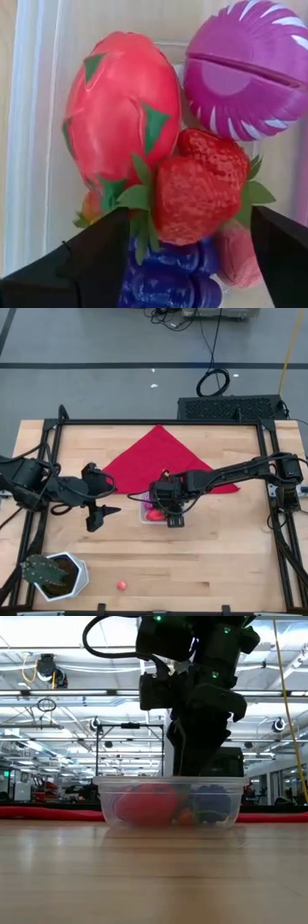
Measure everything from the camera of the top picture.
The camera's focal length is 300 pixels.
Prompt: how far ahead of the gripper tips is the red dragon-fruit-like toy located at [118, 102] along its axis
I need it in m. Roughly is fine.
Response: 0.01

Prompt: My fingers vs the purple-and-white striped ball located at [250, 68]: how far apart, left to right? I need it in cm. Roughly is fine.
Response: 2 right

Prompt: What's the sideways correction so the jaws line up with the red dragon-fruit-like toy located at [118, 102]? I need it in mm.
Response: 25 left

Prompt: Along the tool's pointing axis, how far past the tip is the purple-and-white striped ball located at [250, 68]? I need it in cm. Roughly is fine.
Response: 2

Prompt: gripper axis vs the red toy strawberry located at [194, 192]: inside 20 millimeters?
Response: yep

